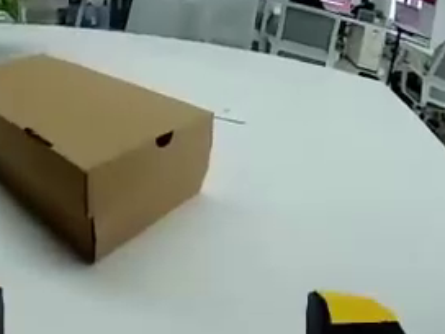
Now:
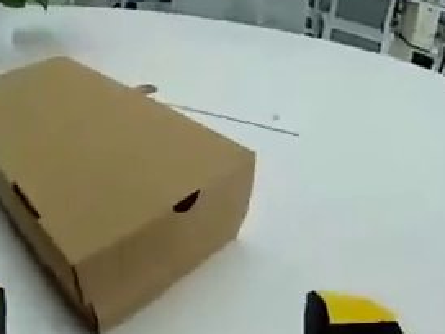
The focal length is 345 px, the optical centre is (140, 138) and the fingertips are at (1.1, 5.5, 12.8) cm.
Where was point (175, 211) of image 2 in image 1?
[156, 144]
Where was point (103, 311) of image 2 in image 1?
[101, 231]
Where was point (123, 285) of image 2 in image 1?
[118, 208]
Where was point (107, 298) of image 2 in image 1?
[105, 216]
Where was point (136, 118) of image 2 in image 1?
[113, 90]
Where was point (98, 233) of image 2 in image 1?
[102, 151]
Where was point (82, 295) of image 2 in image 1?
[87, 207]
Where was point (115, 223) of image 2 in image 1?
[113, 148]
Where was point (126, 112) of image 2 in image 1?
[105, 86]
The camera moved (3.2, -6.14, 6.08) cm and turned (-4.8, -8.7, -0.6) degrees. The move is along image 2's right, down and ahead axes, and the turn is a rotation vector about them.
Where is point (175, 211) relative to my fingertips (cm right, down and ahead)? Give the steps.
Match in image 1: (156, 144)
Lens distortion: small
With the camera's turn undone = (156, 144) rotated by (4.8, 8.7, 0.6) degrees = (209, 115)
Parallax in y = 115 − 211 = -96 px
Pixels from centre = 115 − 138 = -23 px
Depth = (focal length × move down − pixels from centre × move ahead) / parallax = (345 × (-6.14) − (-23) × 6.08) / (-96) = (-2118.3 − (-139.84)) / (-96) = -1978.46 / (-96) = 20.6 cm
Right of the camera = (x − centre x) × depth / focal length = (175 − 140) × 20.6 / 345 = 2.1 cm
Down from the camera = (y − centre y) × depth / focal length = (211 − 138) × 20.6 / 345 = 4.4 cm
Offset = (right, down, depth) − fingertips = (2.1, 4.4, 20.6) − (1.1, 5.5, 12.8) = (1.0, -1.1, 7.8) cm
Between the fingers? no
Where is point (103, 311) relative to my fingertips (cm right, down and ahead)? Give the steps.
Match in image 1: (101, 231)
Lens distortion: too large to triangulate
Depth by eye ≈ 19.9 cm
Right of the camera ≈ -2.4 cm
Down from the camera ≈ 11.0 cm
Offset = (right, down, depth) − fingertips = (-2.4, 11.0, 19.9) − (1.1, 5.5, 12.8) = (-3.5, 5.5, 7.1) cm
Between the fingers? no
